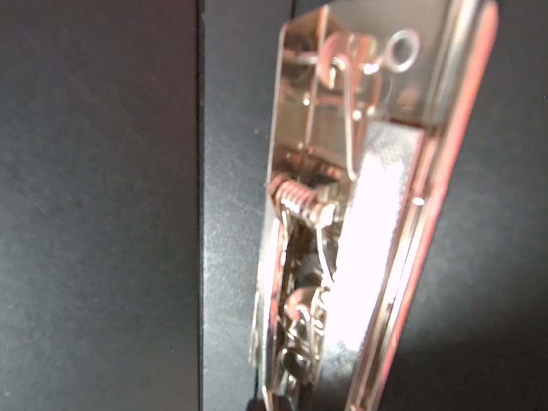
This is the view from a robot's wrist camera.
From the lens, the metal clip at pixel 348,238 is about 8.1cm away.
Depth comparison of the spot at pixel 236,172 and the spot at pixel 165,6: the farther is the spot at pixel 236,172.
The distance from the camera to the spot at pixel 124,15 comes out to 6.6cm.
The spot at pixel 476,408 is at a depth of 6.3cm.
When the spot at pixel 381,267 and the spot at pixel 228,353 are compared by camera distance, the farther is the spot at pixel 228,353.
